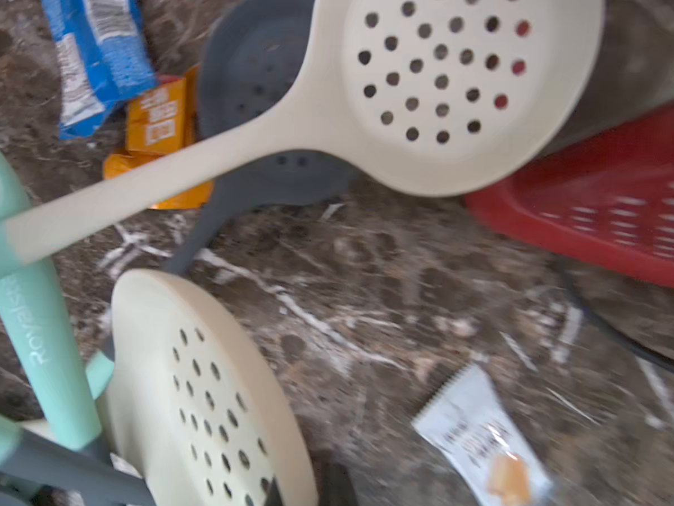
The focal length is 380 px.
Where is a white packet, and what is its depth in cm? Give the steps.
Location: (463, 423)
Edges: (457, 470), (514, 425)
Size in pixels = √((514 - 457)² + (470 - 425)²) = 73 px
True size ≈ 4.4 cm
Depth = focal length × true size / size in pixels = 380 × 4.4 / 73 = 22.9 cm
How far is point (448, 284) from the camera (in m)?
0.243
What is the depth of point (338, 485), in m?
0.084
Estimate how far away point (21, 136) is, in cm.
22.7
